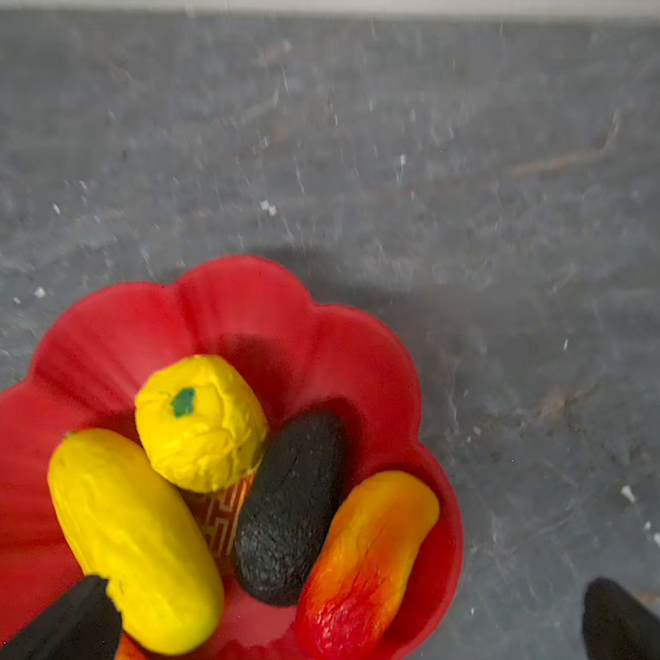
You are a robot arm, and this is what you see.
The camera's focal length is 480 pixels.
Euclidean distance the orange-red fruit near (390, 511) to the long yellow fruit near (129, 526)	11.9 centimetres.
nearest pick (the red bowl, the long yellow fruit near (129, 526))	The long yellow fruit.
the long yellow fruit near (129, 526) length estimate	11.5 centimetres.
